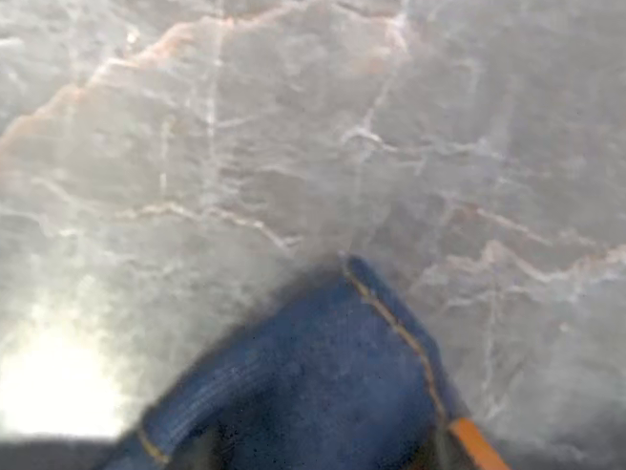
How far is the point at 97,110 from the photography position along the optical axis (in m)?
0.087

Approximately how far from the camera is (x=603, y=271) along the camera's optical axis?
0.099 m

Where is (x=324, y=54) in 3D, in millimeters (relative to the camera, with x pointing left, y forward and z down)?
(-2, 86, -24)

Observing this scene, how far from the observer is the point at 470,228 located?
0.096 metres

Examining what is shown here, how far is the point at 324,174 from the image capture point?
9.2 centimetres

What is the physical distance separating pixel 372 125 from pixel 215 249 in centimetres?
2.8

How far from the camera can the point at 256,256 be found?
0.313 feet

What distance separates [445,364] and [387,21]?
5.0 cm

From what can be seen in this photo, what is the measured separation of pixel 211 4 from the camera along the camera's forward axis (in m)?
0.083

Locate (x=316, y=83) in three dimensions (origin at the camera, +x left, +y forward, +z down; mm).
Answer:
(-1, 87, -20)

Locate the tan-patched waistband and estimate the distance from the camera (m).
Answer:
[312,357], 0.093 m

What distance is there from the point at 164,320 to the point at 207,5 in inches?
1.71

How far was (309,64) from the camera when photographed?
0.283 ft

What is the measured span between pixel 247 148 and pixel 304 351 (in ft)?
0.090

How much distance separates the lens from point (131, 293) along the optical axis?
9.6cm

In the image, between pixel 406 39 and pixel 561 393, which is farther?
pixel 561 393
